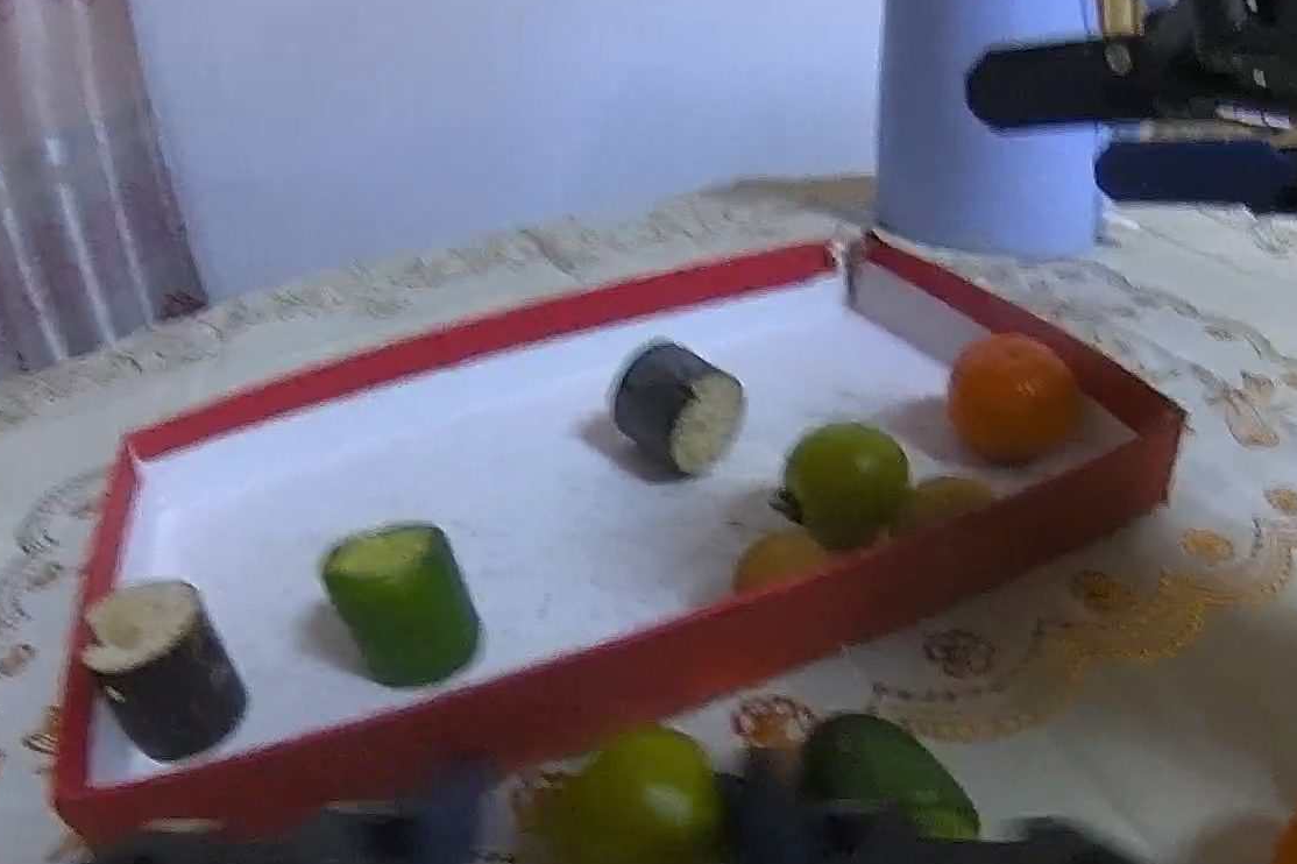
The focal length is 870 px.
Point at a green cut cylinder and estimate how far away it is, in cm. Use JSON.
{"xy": [394, 583], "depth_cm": 19.3}
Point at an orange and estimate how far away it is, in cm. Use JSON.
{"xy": [1015, 399], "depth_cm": 25.0}
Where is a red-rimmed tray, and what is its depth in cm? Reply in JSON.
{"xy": [594, 568], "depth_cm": 24.4}
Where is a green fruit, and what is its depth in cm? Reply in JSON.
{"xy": [859, 757], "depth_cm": 14.8}
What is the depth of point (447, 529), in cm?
26.8
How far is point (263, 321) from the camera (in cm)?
47.7
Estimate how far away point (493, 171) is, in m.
1.056
